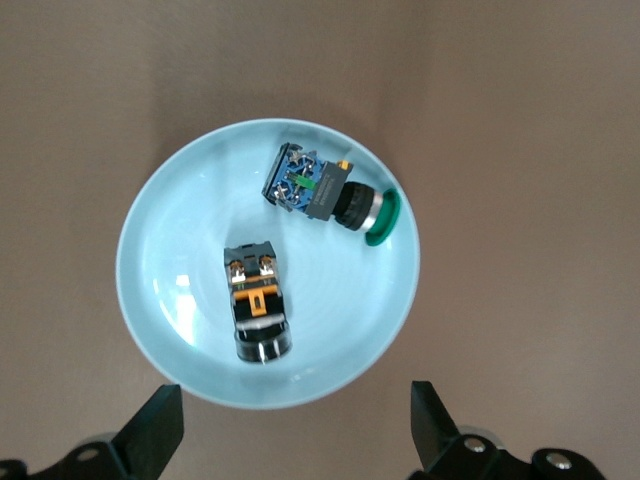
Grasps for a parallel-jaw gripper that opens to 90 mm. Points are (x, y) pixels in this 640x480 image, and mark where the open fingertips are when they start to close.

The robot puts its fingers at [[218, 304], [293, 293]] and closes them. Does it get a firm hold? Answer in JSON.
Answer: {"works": true}

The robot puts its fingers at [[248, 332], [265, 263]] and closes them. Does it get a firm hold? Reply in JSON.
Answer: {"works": false, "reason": "too_narrow"}

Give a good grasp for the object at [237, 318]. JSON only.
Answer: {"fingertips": [[214, 303], [297, 290]]}

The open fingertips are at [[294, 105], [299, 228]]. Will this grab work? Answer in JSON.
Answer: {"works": true}

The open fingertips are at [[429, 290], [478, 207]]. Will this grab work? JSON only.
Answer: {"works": false, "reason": "misses"}

